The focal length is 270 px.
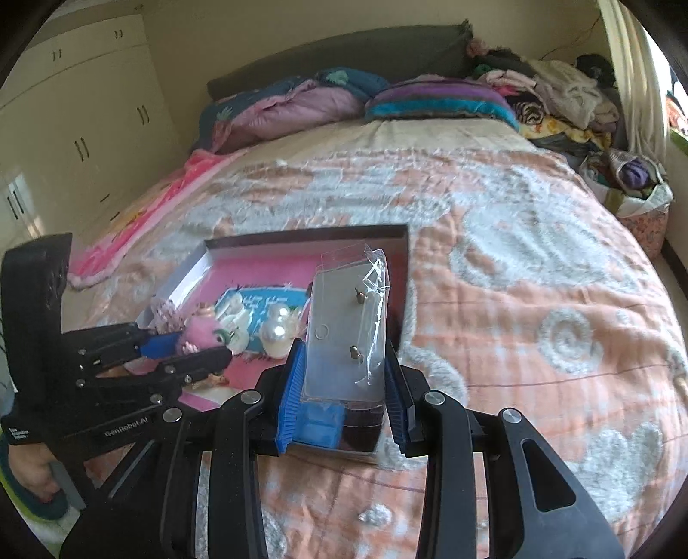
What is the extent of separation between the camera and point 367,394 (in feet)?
0.346

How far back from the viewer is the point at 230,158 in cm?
102.1

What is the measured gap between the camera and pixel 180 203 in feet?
2.314

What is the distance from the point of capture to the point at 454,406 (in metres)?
0.067

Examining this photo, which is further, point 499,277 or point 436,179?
point 436,179

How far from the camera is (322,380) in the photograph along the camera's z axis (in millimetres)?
113

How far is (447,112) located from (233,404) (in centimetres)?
109.7

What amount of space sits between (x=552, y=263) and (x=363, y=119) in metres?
1.082

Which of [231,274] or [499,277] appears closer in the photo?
[499,277]

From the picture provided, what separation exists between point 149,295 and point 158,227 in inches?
14.37

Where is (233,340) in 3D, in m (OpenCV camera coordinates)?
(-0.101, 0.055, 0.228)

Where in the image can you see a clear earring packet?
(348, 335)

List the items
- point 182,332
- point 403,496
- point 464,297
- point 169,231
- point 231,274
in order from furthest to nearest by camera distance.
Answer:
point 169,231 → point 231,274 → point 464,297 → point 182,332 → point 403,496

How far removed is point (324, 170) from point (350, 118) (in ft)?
2.427

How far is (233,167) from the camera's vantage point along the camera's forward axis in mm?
887

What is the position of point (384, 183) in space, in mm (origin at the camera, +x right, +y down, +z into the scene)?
(75, -175, 443)

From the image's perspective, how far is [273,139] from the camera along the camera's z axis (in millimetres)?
1144

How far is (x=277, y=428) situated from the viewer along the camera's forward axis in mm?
65
